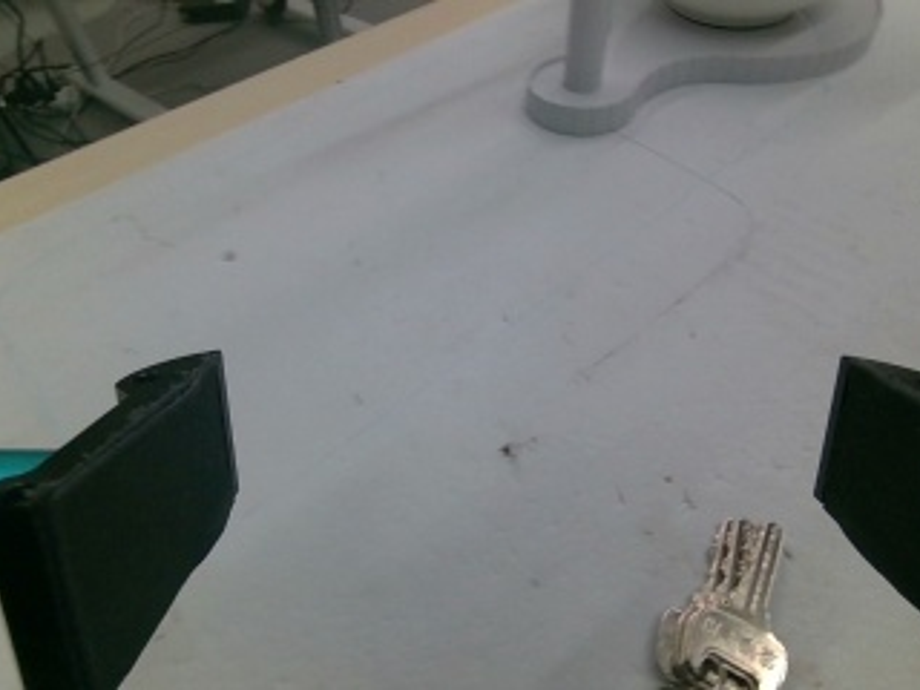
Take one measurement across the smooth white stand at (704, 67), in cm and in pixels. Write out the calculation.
Physical span ≈ 16.8 cm
Endpoints: (541, 67), (840, 67)
Span in pixels = 840 - 541 = 299 px
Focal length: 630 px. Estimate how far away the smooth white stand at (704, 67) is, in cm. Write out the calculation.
Depth = focal length × physical span / span in pixels = 630 × 16.8 / 299 = 35.4 cm
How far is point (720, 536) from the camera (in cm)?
18.9
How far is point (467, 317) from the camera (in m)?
0.250
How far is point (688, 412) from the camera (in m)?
0.217
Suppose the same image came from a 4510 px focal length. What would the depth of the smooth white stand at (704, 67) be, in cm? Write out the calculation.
Depth = focal length × physical span / span in pixels = 4510 × 16.8 / 299 = 253.4 cm
